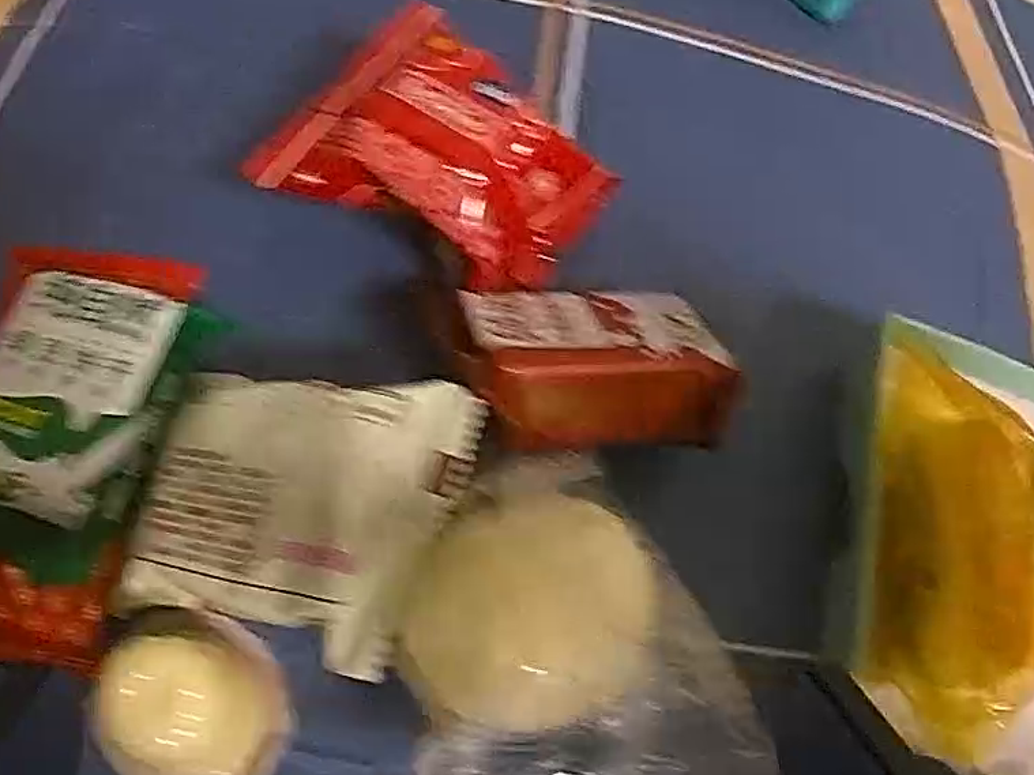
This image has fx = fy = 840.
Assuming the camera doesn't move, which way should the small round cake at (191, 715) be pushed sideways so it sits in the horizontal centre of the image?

right

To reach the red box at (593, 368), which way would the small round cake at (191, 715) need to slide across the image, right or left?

right

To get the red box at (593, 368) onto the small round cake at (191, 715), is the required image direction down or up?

down

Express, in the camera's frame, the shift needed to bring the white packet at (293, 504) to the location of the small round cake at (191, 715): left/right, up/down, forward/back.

2.0 cm to the left / 4.2 cm down / 1.4 cm back

